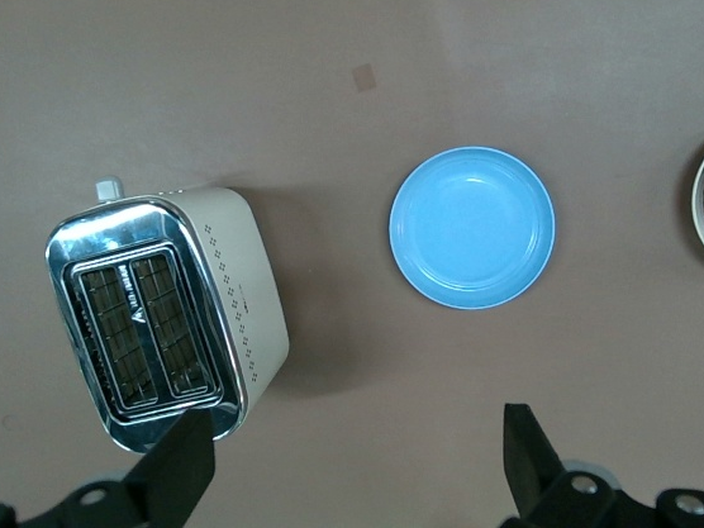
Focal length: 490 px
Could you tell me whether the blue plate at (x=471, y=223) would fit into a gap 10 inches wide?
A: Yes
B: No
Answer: A
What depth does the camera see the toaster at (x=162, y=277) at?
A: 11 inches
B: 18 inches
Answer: B
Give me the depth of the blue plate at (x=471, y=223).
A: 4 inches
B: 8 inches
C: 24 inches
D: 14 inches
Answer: C
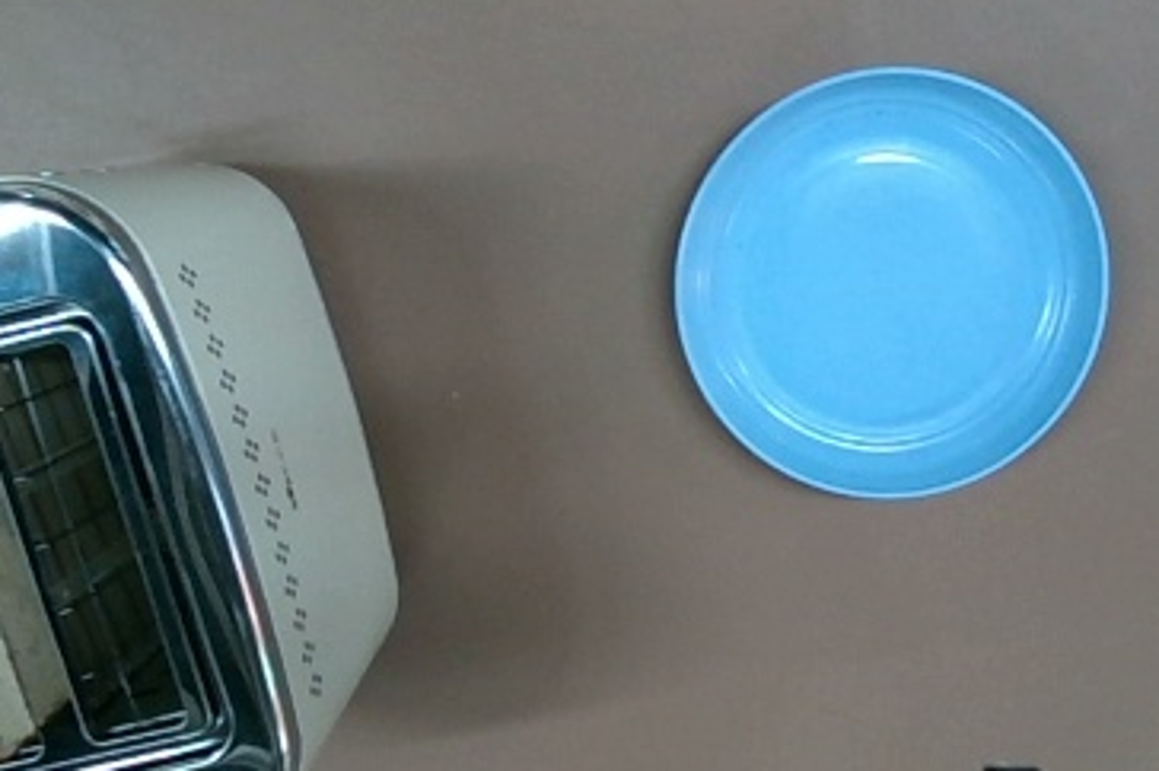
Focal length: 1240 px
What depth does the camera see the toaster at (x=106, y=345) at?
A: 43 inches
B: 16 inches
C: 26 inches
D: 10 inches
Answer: B
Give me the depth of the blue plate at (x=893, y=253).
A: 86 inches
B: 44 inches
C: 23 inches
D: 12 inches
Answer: C
